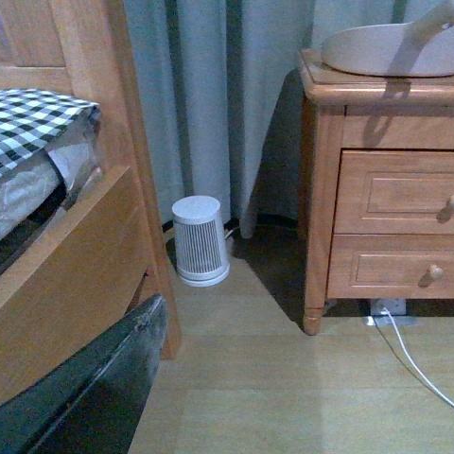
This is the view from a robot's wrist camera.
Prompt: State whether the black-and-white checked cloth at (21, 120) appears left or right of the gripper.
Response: Left, no doubt.

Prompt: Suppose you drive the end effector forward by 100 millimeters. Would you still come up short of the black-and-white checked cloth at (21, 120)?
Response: Yes

